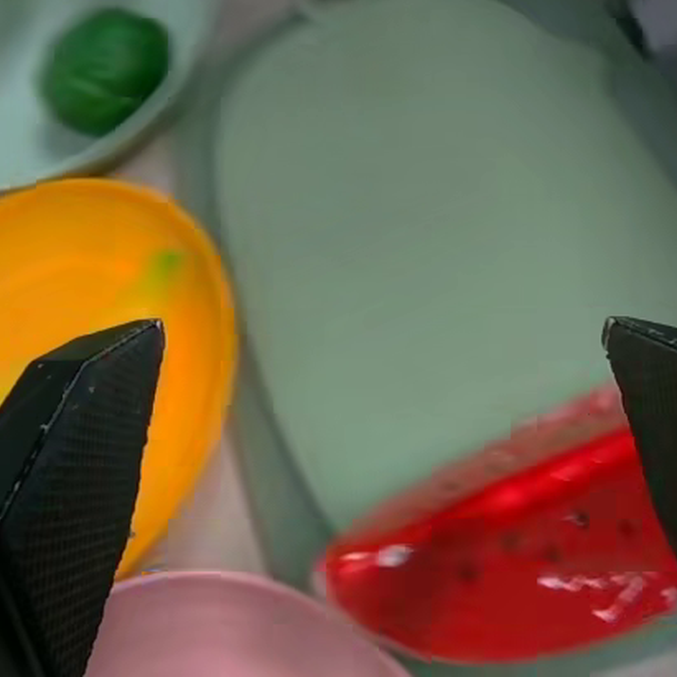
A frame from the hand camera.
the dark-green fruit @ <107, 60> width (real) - 6.8 cm
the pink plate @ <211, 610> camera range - 20.7 cm
